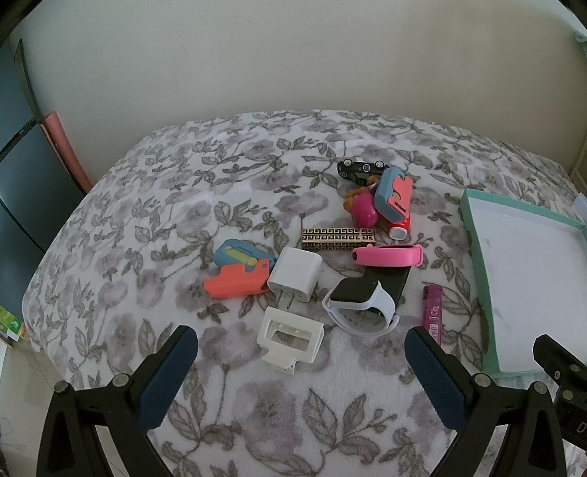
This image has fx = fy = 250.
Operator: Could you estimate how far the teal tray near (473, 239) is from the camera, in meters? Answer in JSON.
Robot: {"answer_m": 0.224}
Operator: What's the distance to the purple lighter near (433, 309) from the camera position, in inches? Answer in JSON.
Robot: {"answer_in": 7.7}
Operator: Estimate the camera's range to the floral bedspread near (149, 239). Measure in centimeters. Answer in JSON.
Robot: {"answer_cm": 32.9}
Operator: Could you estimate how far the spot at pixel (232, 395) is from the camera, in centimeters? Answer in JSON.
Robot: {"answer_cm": 18.1}
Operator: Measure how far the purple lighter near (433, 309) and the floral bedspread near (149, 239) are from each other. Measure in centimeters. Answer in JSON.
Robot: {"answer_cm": 38.0}
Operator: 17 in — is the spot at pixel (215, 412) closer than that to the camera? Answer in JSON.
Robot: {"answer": true}
